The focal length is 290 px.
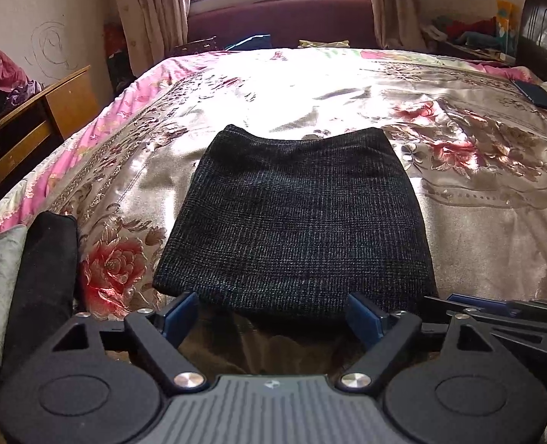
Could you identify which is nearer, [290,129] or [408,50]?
[290,129]

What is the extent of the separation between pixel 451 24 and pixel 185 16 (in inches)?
76.33

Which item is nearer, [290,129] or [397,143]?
[397,143]

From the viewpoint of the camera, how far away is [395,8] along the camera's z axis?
145.0cm

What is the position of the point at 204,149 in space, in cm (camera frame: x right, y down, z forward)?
(-9.8, -10.4, 38.6)

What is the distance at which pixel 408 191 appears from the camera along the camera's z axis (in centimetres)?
23.8

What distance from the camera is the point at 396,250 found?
0.624 feet

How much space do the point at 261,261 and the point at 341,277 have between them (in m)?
0.057

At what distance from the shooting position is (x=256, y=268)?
0.648 ft

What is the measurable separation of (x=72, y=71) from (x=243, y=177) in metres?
2.099

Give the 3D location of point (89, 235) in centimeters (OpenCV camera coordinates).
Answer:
(-22.0, 1.5, 28.9)

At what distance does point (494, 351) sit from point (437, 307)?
0.303 ft

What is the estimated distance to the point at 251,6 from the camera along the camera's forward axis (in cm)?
165.3

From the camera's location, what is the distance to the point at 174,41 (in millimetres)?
1714

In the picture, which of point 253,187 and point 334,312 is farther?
point 253,187

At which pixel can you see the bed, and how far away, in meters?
[479, 231], 0.243 meters

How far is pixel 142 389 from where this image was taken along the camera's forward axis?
5.2 centimetres

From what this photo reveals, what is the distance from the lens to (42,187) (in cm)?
42.1
